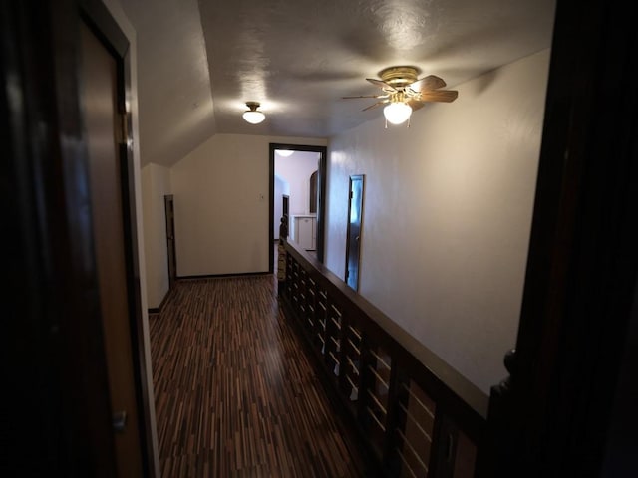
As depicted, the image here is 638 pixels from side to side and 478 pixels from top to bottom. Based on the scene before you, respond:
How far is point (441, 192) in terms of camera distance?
2846 millimetres

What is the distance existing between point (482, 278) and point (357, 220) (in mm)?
2435

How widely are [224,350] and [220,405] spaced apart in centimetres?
83

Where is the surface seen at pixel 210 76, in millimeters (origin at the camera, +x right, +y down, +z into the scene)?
(-865, -1304, 2514)

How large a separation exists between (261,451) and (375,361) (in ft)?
2.97

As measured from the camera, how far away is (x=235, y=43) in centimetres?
196

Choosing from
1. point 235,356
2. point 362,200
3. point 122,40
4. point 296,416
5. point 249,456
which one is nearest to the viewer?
point 122,40

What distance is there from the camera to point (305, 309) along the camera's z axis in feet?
11.3

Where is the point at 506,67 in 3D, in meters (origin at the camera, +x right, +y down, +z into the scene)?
(1.29, -1.18, 2.16)

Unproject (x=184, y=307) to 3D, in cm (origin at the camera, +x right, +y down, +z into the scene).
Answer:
(-181, 92, 425)

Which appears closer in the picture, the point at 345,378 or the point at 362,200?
the point at 345,378

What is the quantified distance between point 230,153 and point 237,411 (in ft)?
13.8

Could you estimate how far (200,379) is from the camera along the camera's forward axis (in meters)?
2.63

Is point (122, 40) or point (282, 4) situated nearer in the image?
point (122, 40)

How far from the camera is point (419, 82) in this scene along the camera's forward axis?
2088mm

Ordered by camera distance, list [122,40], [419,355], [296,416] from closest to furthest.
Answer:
[122,40]
[419,355]
[296,416]

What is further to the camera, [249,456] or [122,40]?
[249,456]

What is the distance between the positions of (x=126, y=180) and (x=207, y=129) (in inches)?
149

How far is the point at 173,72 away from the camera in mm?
2059

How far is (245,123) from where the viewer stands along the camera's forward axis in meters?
4.50

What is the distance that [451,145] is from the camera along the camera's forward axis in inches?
106

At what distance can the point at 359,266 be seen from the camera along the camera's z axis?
15.2 feet

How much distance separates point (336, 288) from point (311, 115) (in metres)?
2.44
